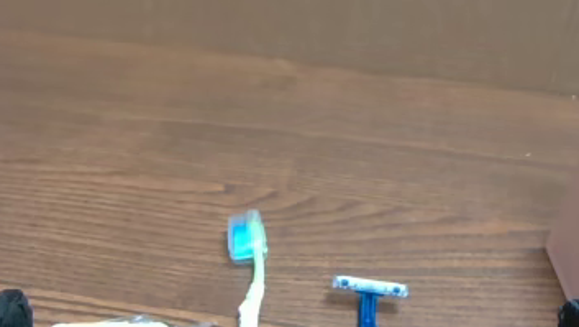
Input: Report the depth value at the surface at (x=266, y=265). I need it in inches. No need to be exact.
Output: 14 in
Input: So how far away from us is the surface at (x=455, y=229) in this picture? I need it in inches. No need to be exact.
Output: 15 in
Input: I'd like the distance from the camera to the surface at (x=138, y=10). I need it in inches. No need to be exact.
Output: 24 in
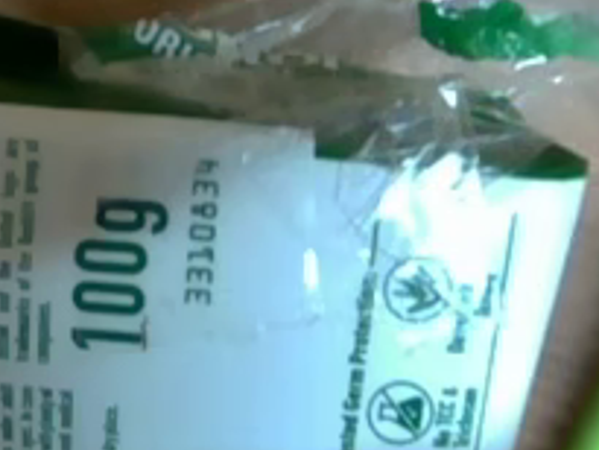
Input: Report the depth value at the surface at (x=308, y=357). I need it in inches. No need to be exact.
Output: 3 in
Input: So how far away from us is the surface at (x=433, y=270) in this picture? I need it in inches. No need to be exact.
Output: 3 in
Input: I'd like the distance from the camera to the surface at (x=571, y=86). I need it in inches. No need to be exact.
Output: 5 in
